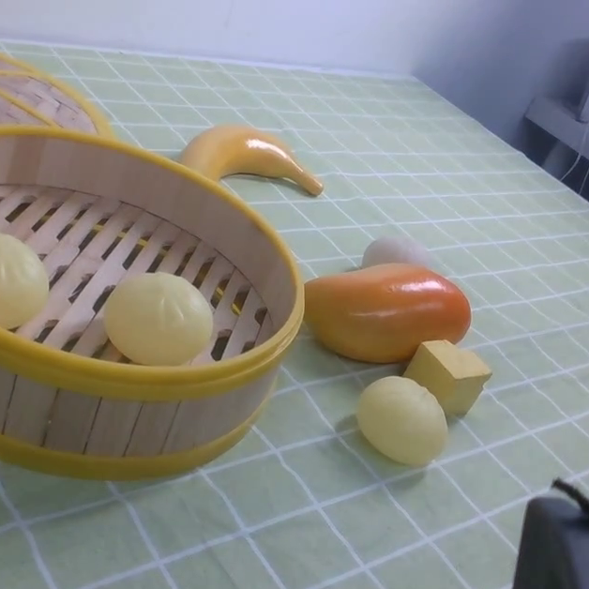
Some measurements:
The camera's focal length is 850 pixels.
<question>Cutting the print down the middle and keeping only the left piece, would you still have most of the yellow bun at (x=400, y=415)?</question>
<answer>no</answer>
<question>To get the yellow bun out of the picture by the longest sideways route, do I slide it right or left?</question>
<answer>left</answer>
